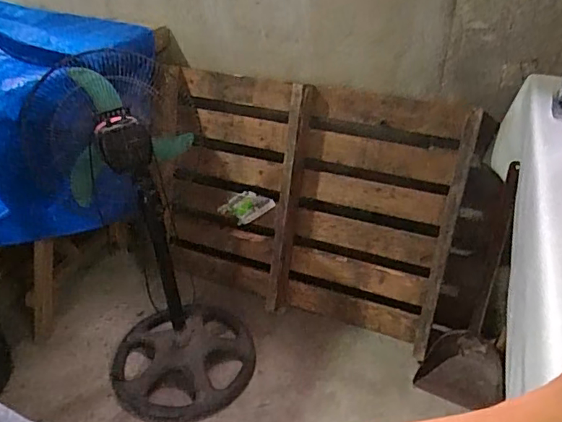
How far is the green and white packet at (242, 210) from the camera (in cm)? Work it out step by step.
Edges: (217, 210), (275, 203)
Actual size: about 19.8 cm
Size in the image = sqrt((275 - 217)^2 + (210 - 203)^2) = 58 px
Focal length: about 480 px
Depth = focal length * actual size / size in the image = 480 * 19.8 / 58 = 163.9 cm
